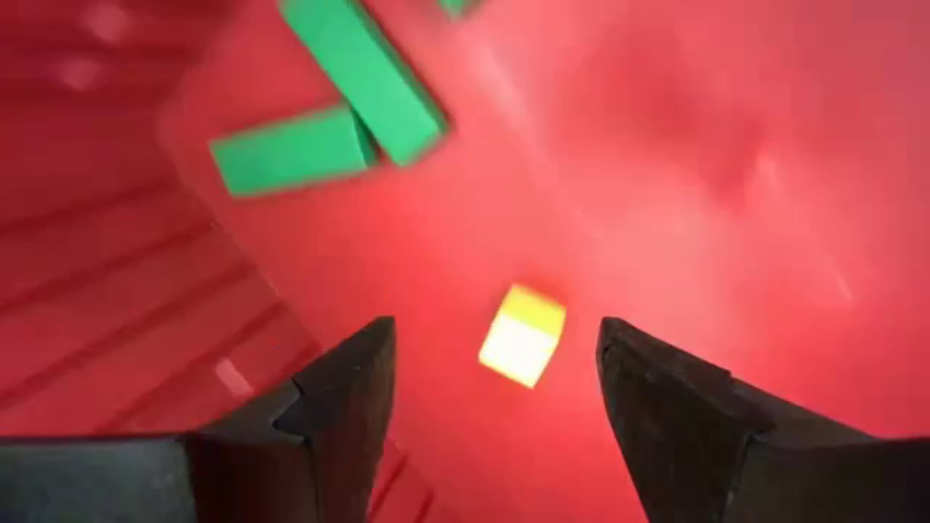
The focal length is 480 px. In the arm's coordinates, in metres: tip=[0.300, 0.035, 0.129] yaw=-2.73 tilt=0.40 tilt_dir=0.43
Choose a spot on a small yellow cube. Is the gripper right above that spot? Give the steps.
Small yellow cube: pixel (522, 334)
Where the gripper would land: (591, 207)
Offset right in the picture: about -0.021 m
Offset up in the picture: about -0.056 m
Picture right, in the arm's axes = (cos(yaw), sin(yaw)) = (cos(-2.73), sin(-2.73)) = (-0.916, -0.400)
Picture up, in the arm's axes = (-sin(yaw), cos(yaw)) = (0.400, -0.916)
Move = offset right * picture right + offset up * picture up = -0.021 * (-0.916, -0.400) + (-0.056) * (0.400, -0.916) = (-0.003, 0.060) m
Goal = tip + move = (0.300, 0.035) + (-0.003, 0.060) = (0.297, 0.095) m
Distance to move = sqrt((-0.003)^2 + 0.060^2) = 0.060 m
Lined up (within 0.02 m)? 0.060 >= 0.02, so no
